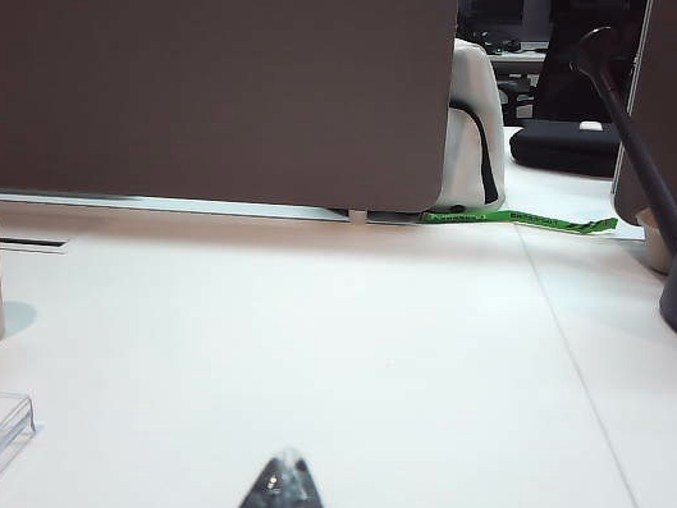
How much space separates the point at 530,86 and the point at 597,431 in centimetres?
323.1

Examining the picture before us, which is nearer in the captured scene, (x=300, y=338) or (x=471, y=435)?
(x=471, y=435)

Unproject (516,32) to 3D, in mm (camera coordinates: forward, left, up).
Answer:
(3521, -1087, 1353)

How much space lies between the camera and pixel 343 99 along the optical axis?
26.14 inches

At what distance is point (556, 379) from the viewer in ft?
1.437

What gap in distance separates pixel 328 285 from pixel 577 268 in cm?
27.0

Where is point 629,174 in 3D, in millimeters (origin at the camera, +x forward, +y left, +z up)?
(661, -330, 90)

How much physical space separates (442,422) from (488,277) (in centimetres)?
24.1

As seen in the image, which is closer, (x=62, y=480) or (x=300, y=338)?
(x=62, y=480)

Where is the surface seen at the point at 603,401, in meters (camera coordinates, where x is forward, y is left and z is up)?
(0.414, -0.186, -0.103)

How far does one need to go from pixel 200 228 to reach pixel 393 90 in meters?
0.284

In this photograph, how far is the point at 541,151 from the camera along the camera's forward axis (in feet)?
3.260

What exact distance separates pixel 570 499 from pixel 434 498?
7.6 centimetres

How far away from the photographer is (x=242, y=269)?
604 millimetres

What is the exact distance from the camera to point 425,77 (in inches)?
25.31

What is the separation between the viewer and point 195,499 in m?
0.328

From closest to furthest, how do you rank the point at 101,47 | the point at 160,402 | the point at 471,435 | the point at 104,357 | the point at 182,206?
1. the point at 471,435
2. the point at 160,402
3. the point at 104,357
4. the point at 101,47
5. the point at 182,206

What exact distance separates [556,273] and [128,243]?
0.470 meters

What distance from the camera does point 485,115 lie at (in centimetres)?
74.0

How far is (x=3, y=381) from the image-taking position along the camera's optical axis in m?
0.425

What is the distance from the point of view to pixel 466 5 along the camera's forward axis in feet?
11.467

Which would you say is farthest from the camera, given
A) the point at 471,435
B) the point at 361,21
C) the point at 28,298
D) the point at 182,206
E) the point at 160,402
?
the point at 182,206

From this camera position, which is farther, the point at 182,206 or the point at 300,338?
the point at 182,206
